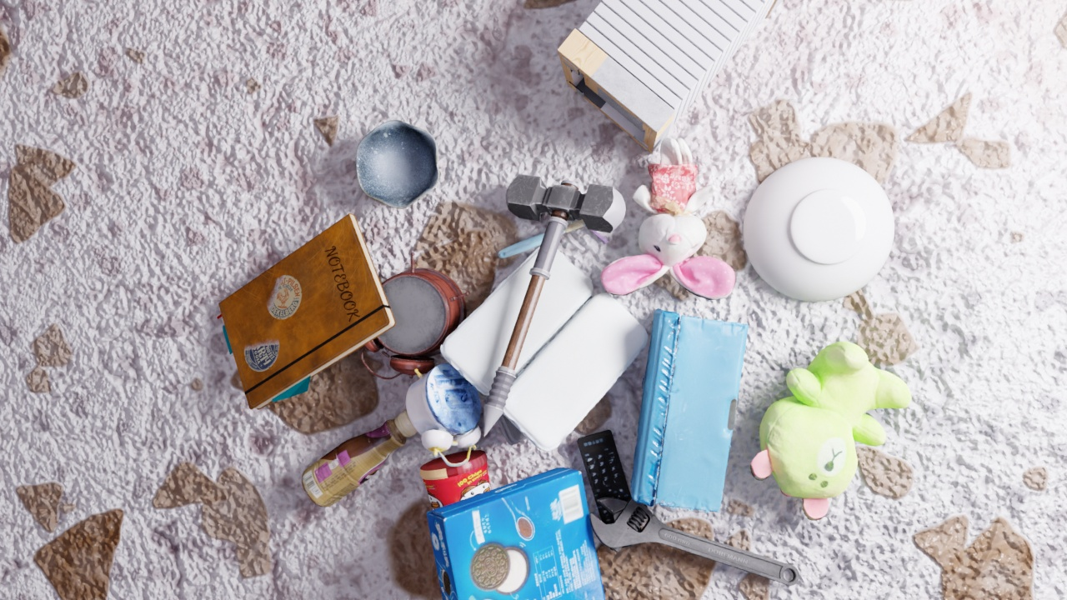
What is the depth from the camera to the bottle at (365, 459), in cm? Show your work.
Edge pixels: (307, 494), (413, 425)
Physical size across the view ≈ 16.4 cm
Size in the image = √((413 - 307)² + (494 - 425)²) = 126 px
Focal length ≈ 760 px
Depth = focal length × physical size / size in the image = 760 × 16.4 / 126 = 98.9 cm
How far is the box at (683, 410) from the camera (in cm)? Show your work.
Edge pixels: (702, 318), (672, 507)
Physical size across the view ≈ 23.2 cm
Size in the image = √((702 - 672)² + (507 - 318)²) = 191 px
Depth = focal length × physical size / size in the image = 760 × 23.2 / 191 = 92.3 cm
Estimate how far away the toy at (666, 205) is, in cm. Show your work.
Edge pixels: (681, 140), (681, 285)
Physical size across the view ≈ 17.6 cm
Size in the image = 285 - 140 = 145 px
Depth = focal length × physical size / size in the image = 760 × 17.6 / 145 = 92.2 cm
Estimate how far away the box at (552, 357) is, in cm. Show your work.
Edge pixels: (617, 299), (504, 416)
Physical size across the view ≈ 19.7 cm
Size in the image = √((617 - 504)² + (416 - 299)²) = 163 px
Depth = focal length × physical size / size in the image = 760 × 19.7 / 163 = 91.9 cm
